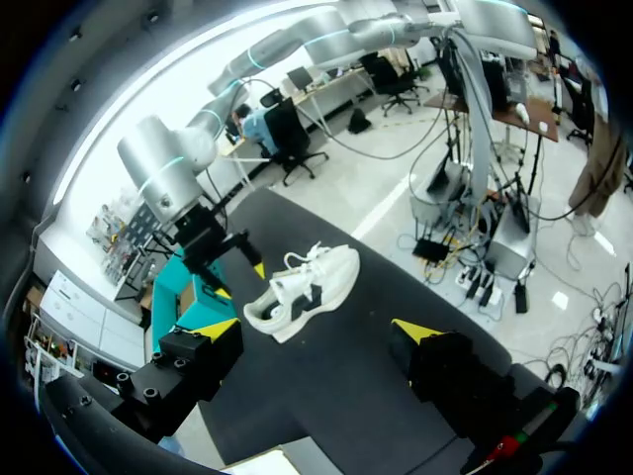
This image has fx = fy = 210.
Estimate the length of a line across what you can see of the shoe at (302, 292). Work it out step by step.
Actual size ~ 25.8 cm
Endpoints: (269, 334), (341, 245)
Size in the image = sqrt((341 - 269)**2 + (334 - 245)**2) = 114 px
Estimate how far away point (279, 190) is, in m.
2.580
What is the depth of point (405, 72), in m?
2.330
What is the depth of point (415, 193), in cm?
107.3
